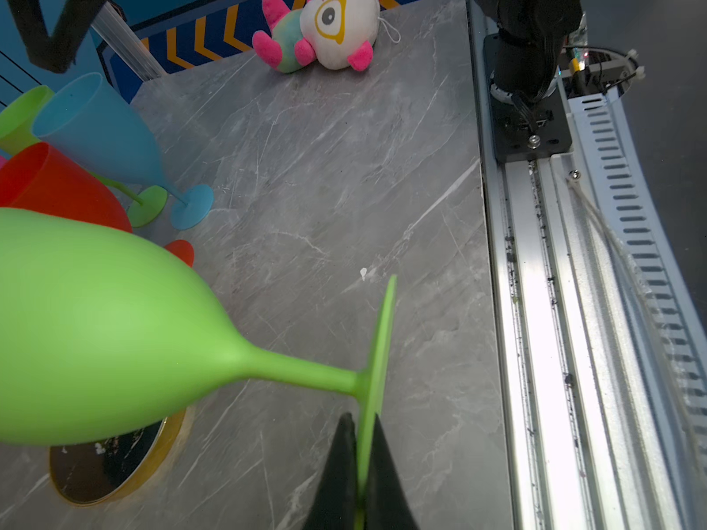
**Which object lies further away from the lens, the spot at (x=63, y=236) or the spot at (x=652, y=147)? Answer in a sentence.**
That's the spot at (x=652, y=147).

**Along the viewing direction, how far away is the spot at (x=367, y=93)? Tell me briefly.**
Estimated at 42.8cm.

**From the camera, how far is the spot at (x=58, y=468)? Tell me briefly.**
Estimated at 30.4cm.

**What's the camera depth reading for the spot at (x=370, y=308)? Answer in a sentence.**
That's 29.2cm.

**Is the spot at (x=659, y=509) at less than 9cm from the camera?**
No.

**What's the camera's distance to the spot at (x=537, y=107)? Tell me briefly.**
About 31.6cm from the camera.

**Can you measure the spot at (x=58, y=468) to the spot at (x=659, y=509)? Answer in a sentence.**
I'd say 49.8cm.

